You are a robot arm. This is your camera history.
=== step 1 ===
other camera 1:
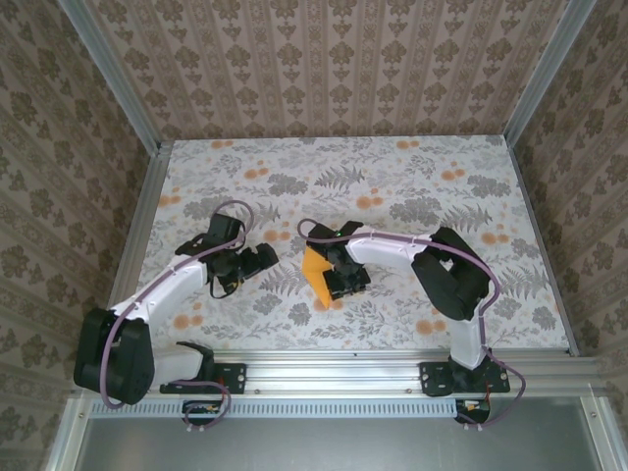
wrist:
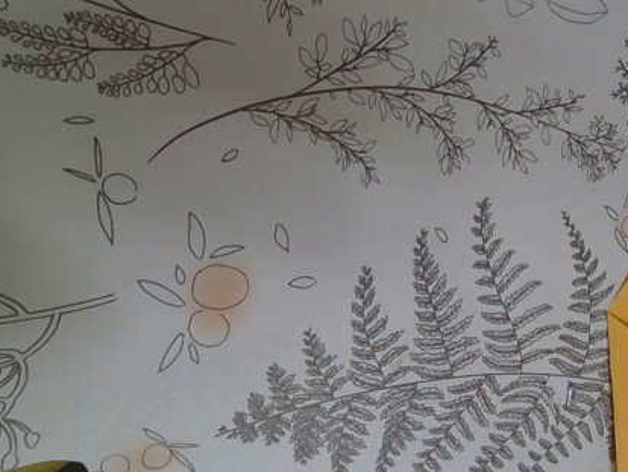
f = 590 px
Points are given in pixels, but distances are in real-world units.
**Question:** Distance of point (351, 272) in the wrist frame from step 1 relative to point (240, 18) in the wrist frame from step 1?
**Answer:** approx. 6.3 cm

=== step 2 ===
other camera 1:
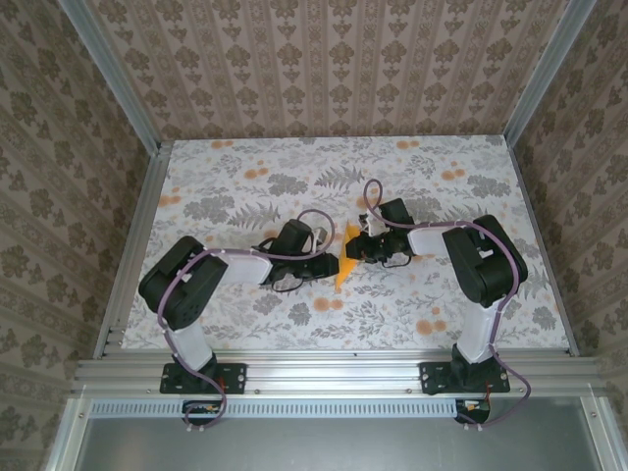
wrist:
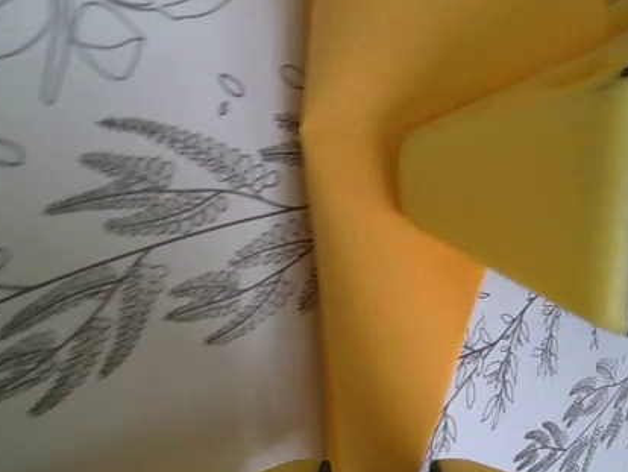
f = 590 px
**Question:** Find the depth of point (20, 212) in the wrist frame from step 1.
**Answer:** approx. 12.2 cm

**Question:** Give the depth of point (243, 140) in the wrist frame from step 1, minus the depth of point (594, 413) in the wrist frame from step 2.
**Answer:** -4.9 cm

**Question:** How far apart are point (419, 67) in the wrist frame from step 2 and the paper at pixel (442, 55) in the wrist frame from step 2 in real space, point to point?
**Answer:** approx. 0.4 cm

